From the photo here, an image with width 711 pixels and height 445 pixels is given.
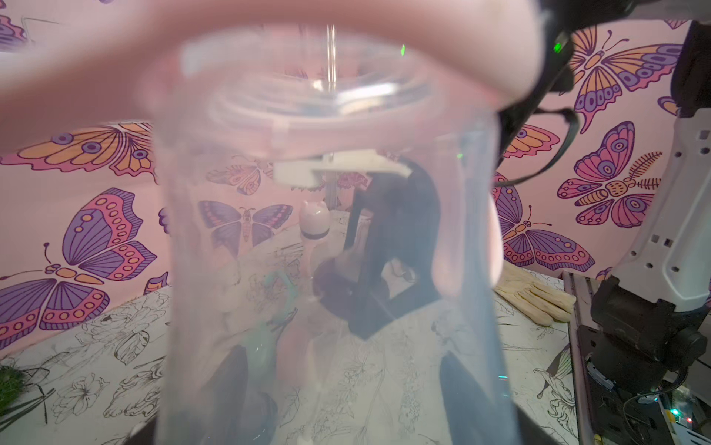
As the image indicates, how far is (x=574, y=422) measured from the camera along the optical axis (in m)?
0.318

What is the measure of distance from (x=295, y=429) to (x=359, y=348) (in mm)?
85

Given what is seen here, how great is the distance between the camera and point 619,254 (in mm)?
545

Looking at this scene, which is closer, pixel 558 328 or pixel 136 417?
pixel 136 417

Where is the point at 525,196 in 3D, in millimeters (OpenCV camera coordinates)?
(447, -49, 611)

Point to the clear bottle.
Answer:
(330, 250)

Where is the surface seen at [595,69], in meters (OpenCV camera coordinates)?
(0.489, -0.270, 0.482)

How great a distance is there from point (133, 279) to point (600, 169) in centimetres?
100.4

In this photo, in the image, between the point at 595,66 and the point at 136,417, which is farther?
the point at 595,66

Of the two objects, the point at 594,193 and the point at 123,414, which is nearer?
the point at 123,414

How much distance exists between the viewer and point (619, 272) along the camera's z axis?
32.9cm

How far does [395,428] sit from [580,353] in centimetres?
39.4

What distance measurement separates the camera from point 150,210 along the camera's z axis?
531 millimetres

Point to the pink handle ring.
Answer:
(347,23)

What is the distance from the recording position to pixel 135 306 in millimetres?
486

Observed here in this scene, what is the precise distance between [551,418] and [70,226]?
31.23 inches

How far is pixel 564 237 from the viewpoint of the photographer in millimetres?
590

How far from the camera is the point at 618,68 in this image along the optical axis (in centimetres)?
46.6

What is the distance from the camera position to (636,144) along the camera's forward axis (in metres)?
0.482
